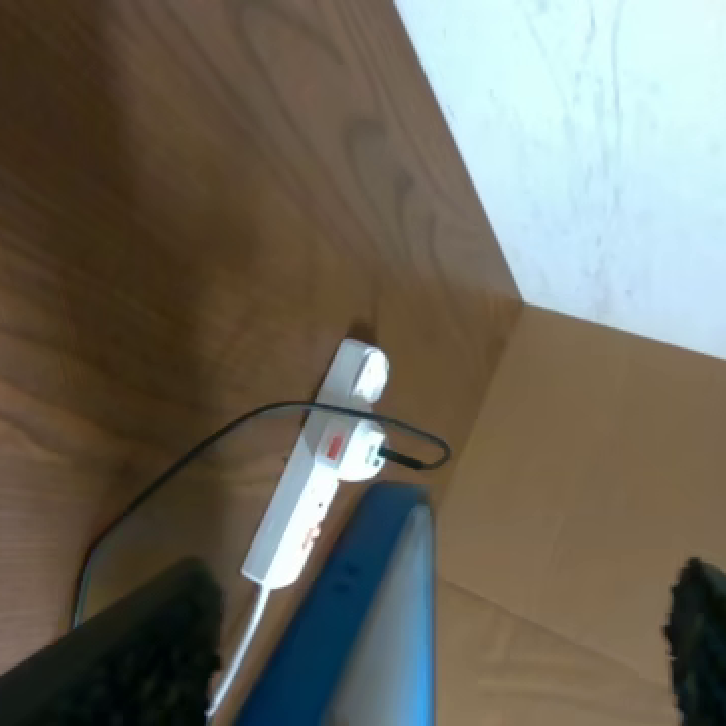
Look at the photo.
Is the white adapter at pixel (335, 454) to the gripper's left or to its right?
Left.
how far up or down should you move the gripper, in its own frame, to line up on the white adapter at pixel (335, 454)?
20.7 centimetres down.
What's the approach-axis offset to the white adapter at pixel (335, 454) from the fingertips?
34.3 centimetres.
